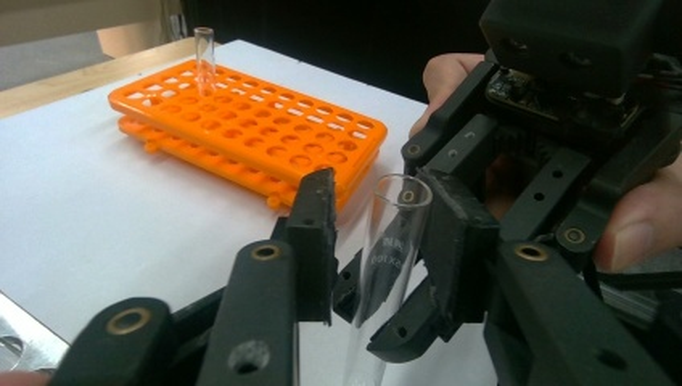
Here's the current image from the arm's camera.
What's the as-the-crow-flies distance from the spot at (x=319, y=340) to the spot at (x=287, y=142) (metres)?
Approx. 0.165 metres
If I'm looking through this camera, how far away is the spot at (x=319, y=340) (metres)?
Approx. 0.225 metres
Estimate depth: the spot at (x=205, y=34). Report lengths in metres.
Approx. 0.287 metres
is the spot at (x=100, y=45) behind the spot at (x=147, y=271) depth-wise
Yes
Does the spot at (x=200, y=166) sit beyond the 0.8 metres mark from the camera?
No
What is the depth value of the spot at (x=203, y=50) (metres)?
Approx. 0.295 metres
